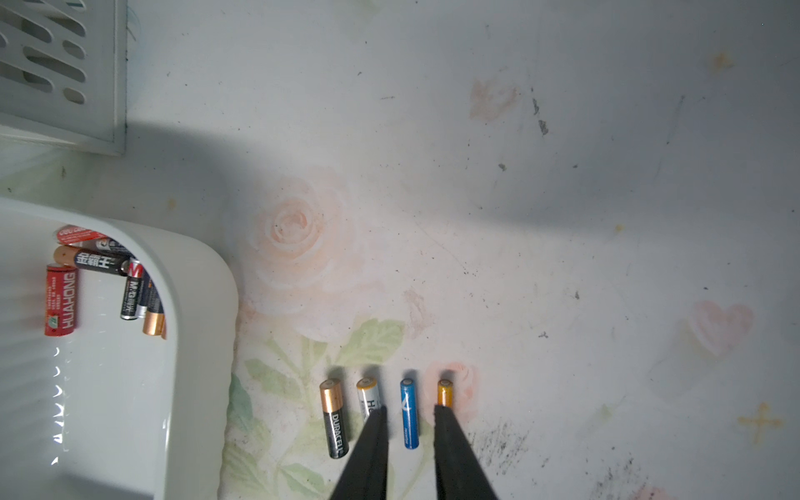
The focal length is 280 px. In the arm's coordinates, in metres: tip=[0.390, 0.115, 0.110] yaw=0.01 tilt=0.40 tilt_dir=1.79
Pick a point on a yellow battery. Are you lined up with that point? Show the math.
Yellow battery: pixel (446, 386)
Where the gripper would land: (416, 324)
Offset right in the picture ≈ 0.021 m
Offset up in the picture ≈ -0.037 m
Picture right, in the arm's axes = (cos(yaw), sin(yaw)) = (cos(0.01), sin(0.01)) = (1.000, 0.010)
Picture up, in the arm's axes = (-sin(yaw), cos(yaw)) = (-0.010, 1.000)
Move = offset right · picture right + offset up · picture up = 0.021 · (1.000, 0.010) + (-0.037) · (-0.010, 1.000) = (0.021, -0.037) m
New position = tip + move = (0.390, 0.115) + (0.021, -0.037) = (0.411, 0.078) m
Length of the move = √(0.021² + (-0.037)²) = 0.043 m
Lined up (within 0.02 m)? 0.043 ≥ 0.02, so no
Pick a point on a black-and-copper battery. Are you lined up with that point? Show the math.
Black-and-copper battery: pixel (331, 386)
Where the gripper would land: (416, 324)
Offset right in the picture ≈ -0.057 m
Offset up in the picture ≈ -0.039 m
Picture right, in the arm's axes = (cos(yaw), sin(yaw)) = (cos(0.01), sin(0.01)) = (1.000, 0.010)
Picture up, in the arm's axes = (-sin(yaw), cos(yaw)) = (-0.010, 1.000)
Move = offset right · picture right + offset up · picture up = -0.057 · (1.000, 0.010) + (-0.039) · (-0.010, 1.000) = (-0.057, -0.040) m
New position = tip + move = (0.390, 0.115) + (-0.057, -0.040) = (0.333, 0.075) m
Length of the move = √((-0.057)² + (-0.040)²) = 0.070 m
Lined up (within 0.02 m)? 0.070 ≥ 0.02, so no
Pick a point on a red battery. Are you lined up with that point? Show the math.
Red battery: pixel (71, 235)
Where the gripper would land: (416, 324)
Offset right in the picture ≈ -0.233 m
Offset up in the picture ≈ 0.056 m
Picture right, in the arm's axes = (cos(yaw), sin(yaw)) = (cos(0.01), sin(0.01)) = (1.000, 0.010)
Picture up, in the arm's axes = (-sin(yaw), cos(yaw)) = (-0.010, 1.000)
Move = offset right · picture right + offset up · picture up = -0.233 · (1.000, 0.010) + 0.056 · (-0.010, 1.000) = (-0.234, 0.054) m
New position = tip + move = (0.390, 0.115) + (-0.234, 0.054) = (0.156, 0.169) m
Length of the move = √((-0.234)² + 0.054²) = 0.240 m
Lined up (within 0.02 m)? 0.240 ≥ 0.02, so no
